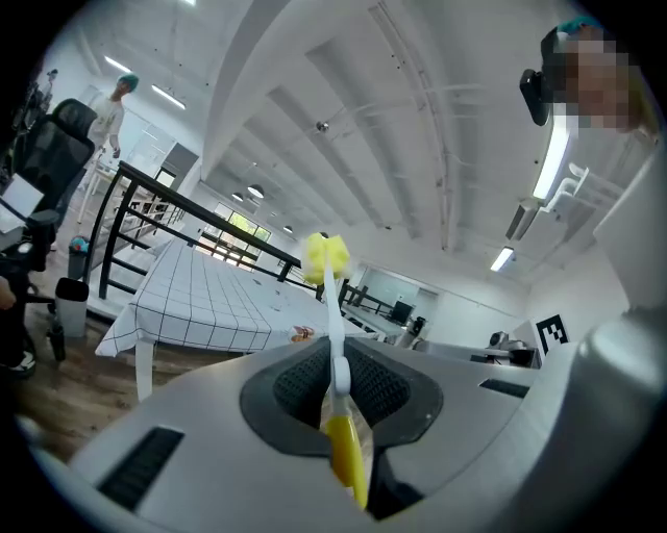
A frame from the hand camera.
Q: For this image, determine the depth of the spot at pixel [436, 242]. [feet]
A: Around 15 feet.
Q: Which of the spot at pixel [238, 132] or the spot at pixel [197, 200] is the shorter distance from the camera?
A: The spot at pixel [238, 132].
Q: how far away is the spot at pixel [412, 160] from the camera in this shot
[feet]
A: Around 8 feet.
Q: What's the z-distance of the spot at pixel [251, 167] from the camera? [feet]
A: Around 14 feet.
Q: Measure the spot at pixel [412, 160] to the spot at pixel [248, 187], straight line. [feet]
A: Around 13 feet.
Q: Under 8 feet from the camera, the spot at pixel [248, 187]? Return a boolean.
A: False
